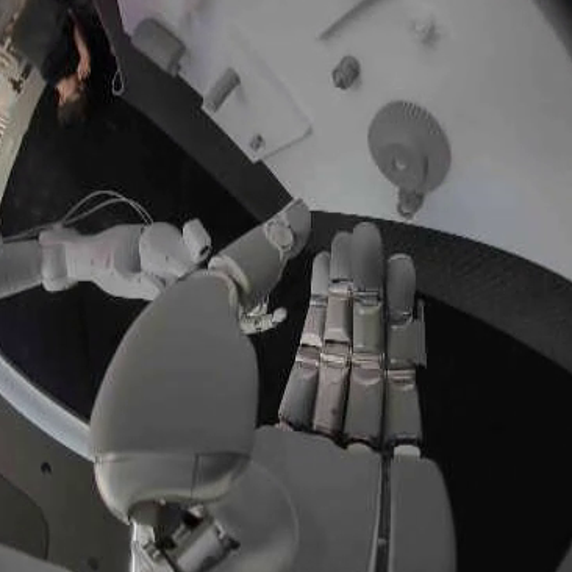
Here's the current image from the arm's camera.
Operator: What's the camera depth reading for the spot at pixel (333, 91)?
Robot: 137 millimetres
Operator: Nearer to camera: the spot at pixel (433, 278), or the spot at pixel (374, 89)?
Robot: the spot at pixel (374, 89)
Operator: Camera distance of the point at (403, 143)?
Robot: 118 millimetres
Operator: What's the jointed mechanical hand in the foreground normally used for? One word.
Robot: Grasping
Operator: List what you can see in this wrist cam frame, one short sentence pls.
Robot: A grey robot hand with its fingers extended, another robot arm at left, a white table with a ridged disc and several small grey parts, and part of a person at top left.
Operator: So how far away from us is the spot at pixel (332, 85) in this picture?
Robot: 133 millimetres
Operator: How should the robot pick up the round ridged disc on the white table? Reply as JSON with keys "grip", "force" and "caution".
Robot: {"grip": "pinch opposite edges of the rim between thumb and fingers", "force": "light to moderate", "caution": "avoid knocking the small part touching its lower edge"}
